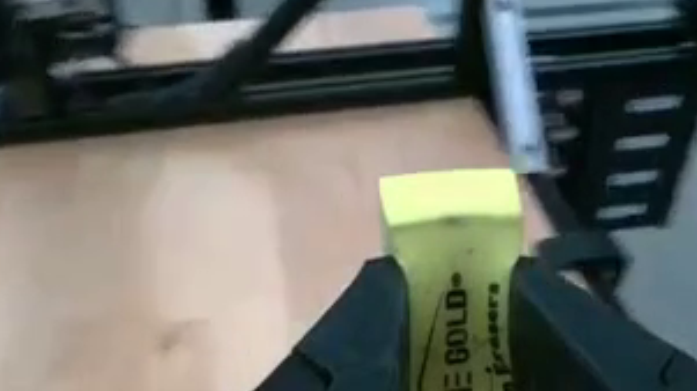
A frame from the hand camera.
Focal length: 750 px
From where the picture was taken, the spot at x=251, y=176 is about 56.2cm away.
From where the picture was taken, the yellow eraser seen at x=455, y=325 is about 10.3cm away.
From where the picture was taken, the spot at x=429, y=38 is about 68.8cm away.
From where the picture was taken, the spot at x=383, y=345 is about 7.8cm away.
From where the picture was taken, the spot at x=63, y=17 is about 34.4cm away.
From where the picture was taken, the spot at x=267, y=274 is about 48.4cm away.
